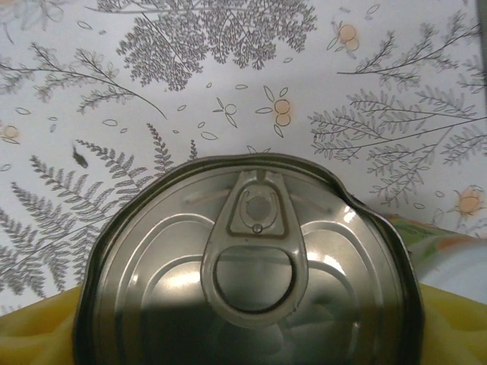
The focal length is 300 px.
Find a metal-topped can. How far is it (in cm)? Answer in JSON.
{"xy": [251, 297], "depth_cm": 7.2}
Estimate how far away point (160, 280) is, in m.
0.07
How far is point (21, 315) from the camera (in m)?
0.07
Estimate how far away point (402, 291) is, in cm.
7.4
